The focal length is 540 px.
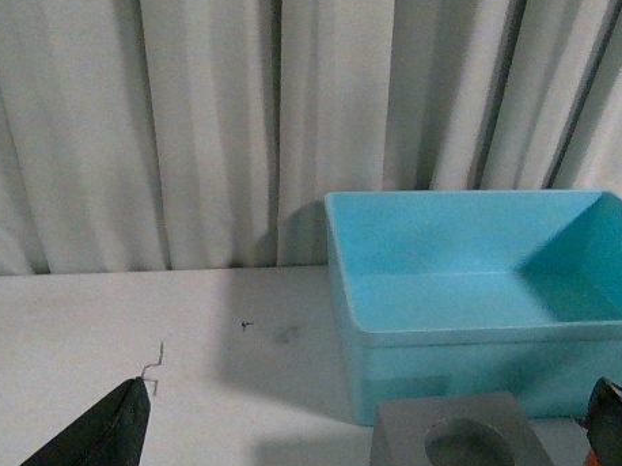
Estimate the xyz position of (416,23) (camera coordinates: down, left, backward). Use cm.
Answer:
(-19.6, -9.9, -52.3)

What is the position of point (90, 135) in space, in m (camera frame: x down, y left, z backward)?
(-0.094, 0.212, -0.525)

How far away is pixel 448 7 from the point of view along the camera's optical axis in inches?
20.49

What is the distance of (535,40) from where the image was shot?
53.0 cm

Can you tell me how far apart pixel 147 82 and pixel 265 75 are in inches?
4.35

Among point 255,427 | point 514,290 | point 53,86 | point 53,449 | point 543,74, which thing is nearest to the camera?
point 53,449

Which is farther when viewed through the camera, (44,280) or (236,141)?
(44,280)

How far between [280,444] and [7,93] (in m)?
0.39

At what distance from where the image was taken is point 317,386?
0.46 meters

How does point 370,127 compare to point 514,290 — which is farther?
point 514,290

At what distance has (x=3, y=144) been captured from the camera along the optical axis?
534 mm

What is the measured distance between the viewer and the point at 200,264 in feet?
2.06

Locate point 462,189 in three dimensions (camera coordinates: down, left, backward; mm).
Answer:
(-47, -167, -604)

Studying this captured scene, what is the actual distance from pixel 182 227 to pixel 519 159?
37.2 cm

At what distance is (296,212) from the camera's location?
596mm

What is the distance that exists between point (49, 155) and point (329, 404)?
1.170 ft

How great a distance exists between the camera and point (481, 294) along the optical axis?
591 mm

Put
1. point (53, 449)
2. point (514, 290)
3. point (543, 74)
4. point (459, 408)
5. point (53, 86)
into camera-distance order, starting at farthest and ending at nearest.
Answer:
point (514, 290) > point (543, 74) > point (53, 86) > point (459, 408) > point (53, 449)

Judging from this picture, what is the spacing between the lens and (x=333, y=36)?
1.632 ft

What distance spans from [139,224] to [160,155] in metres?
0.09

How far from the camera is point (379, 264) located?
2.019ft

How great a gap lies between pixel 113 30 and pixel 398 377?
38.0 centimetres

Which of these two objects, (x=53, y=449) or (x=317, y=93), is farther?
(x=317, y=93)
